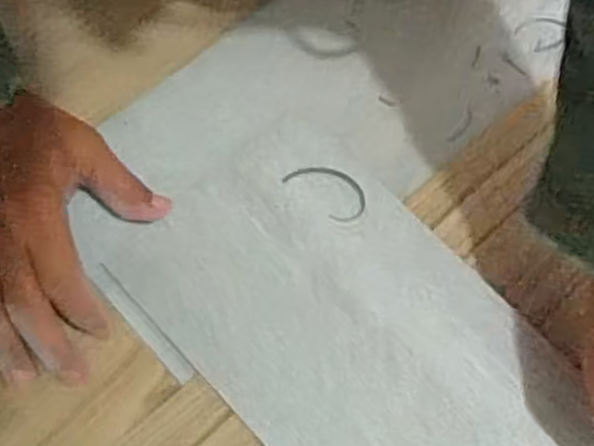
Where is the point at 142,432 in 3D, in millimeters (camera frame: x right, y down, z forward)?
(-80, 109, 359)

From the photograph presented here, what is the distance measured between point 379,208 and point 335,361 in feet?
0.31

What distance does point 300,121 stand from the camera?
442 mm

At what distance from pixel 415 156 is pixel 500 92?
0.233 feet

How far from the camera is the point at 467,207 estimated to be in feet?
1.43

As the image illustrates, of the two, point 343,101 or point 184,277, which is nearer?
point 184,277

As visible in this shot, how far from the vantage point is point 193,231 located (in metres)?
0.40

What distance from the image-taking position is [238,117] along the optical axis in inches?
16.97

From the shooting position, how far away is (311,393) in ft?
1.25

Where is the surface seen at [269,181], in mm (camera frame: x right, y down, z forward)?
(-17, -24, 419)

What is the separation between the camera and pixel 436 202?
43.4cm

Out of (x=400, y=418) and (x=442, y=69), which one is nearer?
(x=400, y=418)

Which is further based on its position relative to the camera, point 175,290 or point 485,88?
point 485,88

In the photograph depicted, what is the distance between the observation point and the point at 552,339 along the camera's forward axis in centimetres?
40.9

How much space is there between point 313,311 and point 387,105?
0.14 metres

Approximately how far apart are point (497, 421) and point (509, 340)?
0.04m

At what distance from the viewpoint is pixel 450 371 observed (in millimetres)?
393

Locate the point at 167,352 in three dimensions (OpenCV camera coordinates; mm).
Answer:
(-70, 70, 377)

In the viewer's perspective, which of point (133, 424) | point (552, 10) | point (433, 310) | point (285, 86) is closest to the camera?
point (133, 424)

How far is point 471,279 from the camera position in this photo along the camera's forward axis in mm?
414

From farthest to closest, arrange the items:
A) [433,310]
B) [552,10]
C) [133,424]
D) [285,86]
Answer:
1. [552,10]
2. [285,86]
3. [433,310]
4. [133,424]

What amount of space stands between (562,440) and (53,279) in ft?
0.90

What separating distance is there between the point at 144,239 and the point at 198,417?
10.4cm
